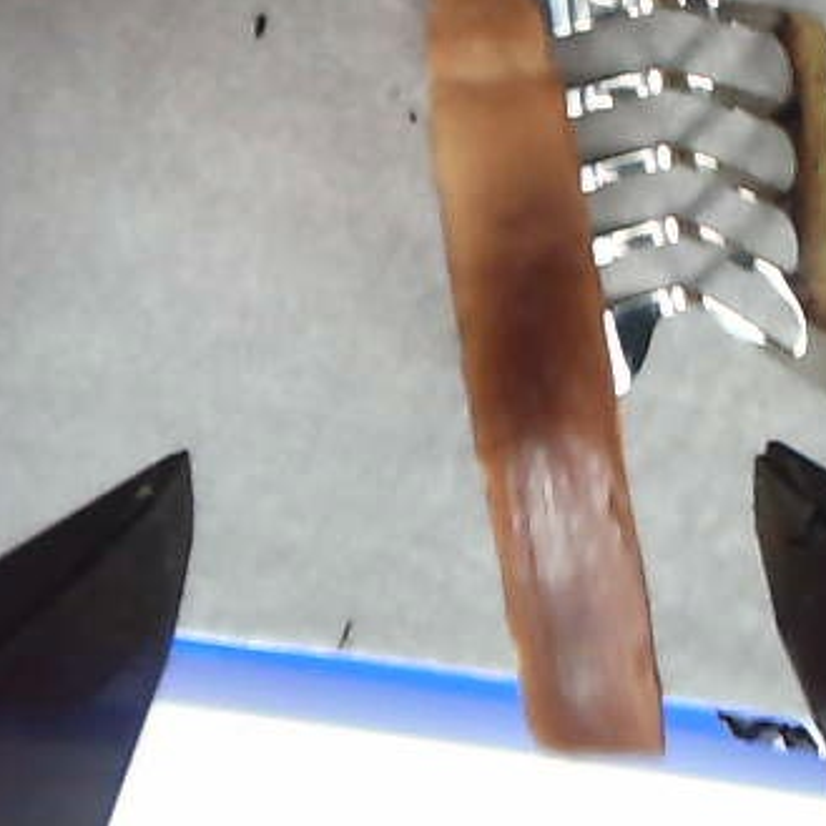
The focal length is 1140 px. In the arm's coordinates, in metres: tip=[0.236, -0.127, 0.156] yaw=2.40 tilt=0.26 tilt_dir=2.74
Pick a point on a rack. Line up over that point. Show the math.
Rack: pixel (817, 184)
Spot straight below the gripper: (321, 216)
Gap right in the image ≈ 0.099 m
Gap up in the image ≈ 0.011 m
Image right, in the arm's axes = (cos(yaw), sin(yaw)) = (cos(2.40), sin(2.40)) = (-0.737, 0.675)
Image up, in the arm's axes = (-sin(yaw), cos(yaw)) = (-0.675, -0.737)
Move = gap right · image right + gap up · image up = 0.099 · (-0.737, 0.675) + 0.011 · (-0.675, -0.737) = (-0.080, 0.059) m
New position = tip + move = (0.236, -0.127) + (-0.080, 0.059) = (0.156, -0.068) m
Distance to move = √((-0.080)² + 0.059²) = 0.099 m
Already lined up (within 0.02 m)? 0.099 ≥ 0.02, so no
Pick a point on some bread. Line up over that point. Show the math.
Bread: pixel (533, 327)
Spot straight below the gripper: (321, 216)
Gap right in the image ≈ 0.010 m
Gap up in the image ≈ 0.017 m (measured in the arm's xy plane; from this camera angle, the point appears below the landing spot)
Image right, in the arm's axes = (cos(yaw), sin(yaw)) = (cos(2.40), sin(2.40)) = (-0.737, 0.675)
Image up, in the arm's axes = (-sin(yaw), cos(yaw)) = (-0.675, -0.737)
Move = gap right · image right + gap up · image up = 0.010 · (-0.737, 0.675) + 0.017 · (-0.675, -0.737) = (-0.019, -0.006) m
New position = tip + move = (0.236, -0.127) + (-0.019, -0.006) = (0.217, -0.133) m
Distance to move = √((-0.019)² + (-0.006)²) = 0.01992 m
Already lined up (within 0.02 m)? 0.01992 < 0.02, so yes
